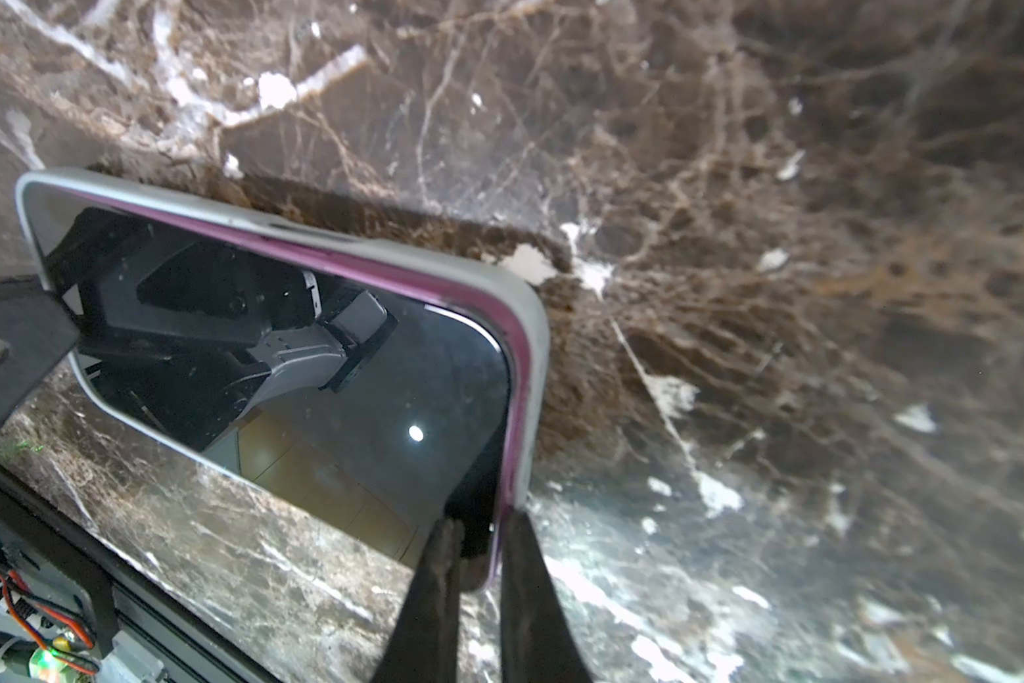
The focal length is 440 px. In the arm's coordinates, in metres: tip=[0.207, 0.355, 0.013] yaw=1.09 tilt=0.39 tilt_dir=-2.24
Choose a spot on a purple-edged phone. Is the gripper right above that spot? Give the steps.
Purple-edged phone: at (334, 363)
Spot straight below the gripper: (479, 528)
Gap right in the image: about -0.038 m
Gap up in the image: about 0.029 m
Image right, in the arm's axes = (cos(yaw), sin(yaw)) = (cos(1.09), sin(1.09)) = (0.462, 0.887)
Image up, in the arm's axes = (-sin(yaw), cos(yaw)) = (-0.887, 0.462)
Move = gap right * image right + gap up * image up = -0.038 * (0.462, 0.887) + 0.029 * (-0.887, 0.462) = (-0.043, -0.020) m
Target = tip + move = (0.207, 0.355) + (-0.043, -0.020) = (0.164, 0.335) m
Distance to move = sqrt((-0.043)^2 + (-0.020)^2) = 0.047 m
Lined up (within 0.02 m)? 0.047 >= 0.02, so no
